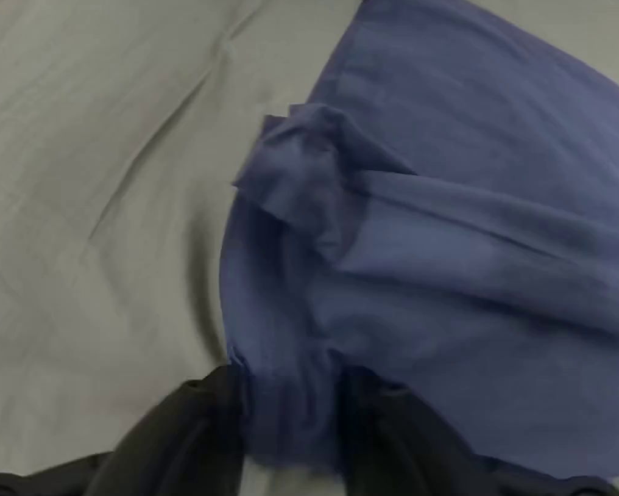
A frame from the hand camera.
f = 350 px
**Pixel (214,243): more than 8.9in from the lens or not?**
No

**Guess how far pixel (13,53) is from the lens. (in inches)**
6.3

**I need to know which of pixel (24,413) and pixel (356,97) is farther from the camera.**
pixel (356,97)

